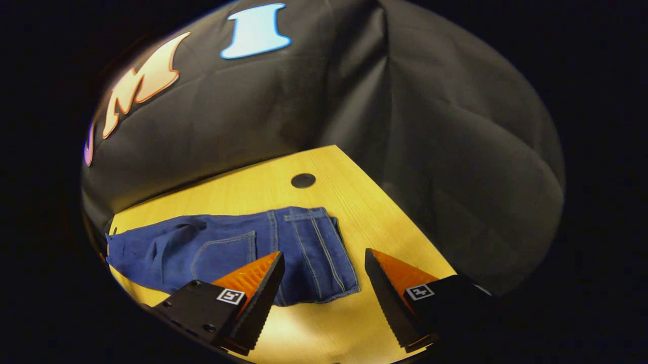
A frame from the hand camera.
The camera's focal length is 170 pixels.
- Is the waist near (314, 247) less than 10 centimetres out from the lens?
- no
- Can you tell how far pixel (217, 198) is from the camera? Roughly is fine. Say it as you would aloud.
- thirty-one centimetres
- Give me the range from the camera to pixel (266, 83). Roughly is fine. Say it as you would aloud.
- twenty-seven centimetres
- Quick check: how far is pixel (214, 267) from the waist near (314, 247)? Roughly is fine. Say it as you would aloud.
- sixteen centimetres
